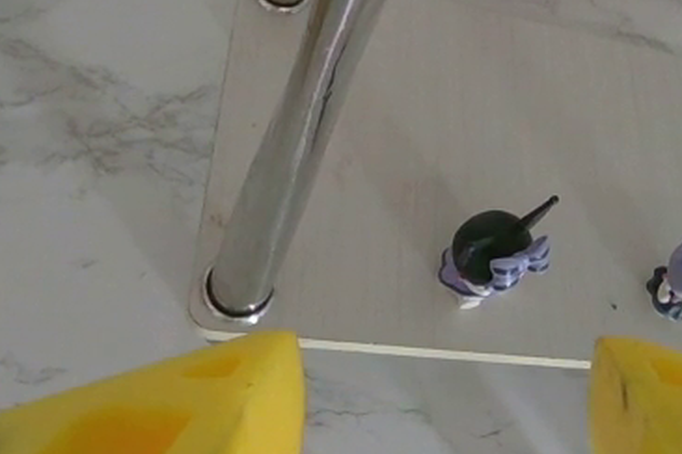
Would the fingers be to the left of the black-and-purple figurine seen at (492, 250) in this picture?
yep
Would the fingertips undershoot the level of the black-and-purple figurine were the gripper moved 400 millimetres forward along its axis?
nope
